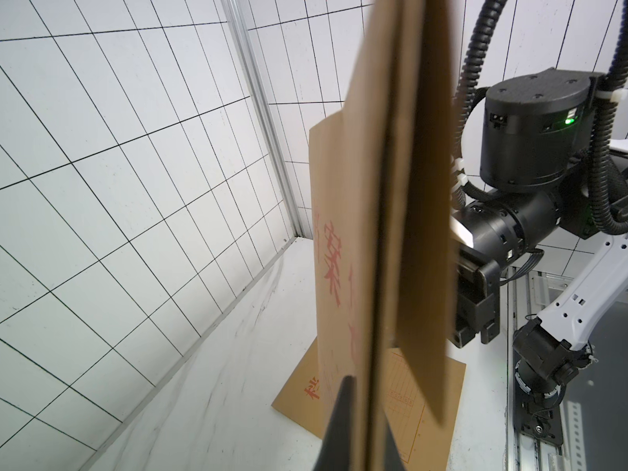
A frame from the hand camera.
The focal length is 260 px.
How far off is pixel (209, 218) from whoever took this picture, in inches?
29.1 inches.
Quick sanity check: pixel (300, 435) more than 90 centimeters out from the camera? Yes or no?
No.
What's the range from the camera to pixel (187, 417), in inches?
22.8 inches.
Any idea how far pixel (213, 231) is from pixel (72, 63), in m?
0.386 meters.
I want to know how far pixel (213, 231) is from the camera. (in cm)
75.3 centimeters.
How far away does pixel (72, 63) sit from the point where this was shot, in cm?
48.8 centimeters.
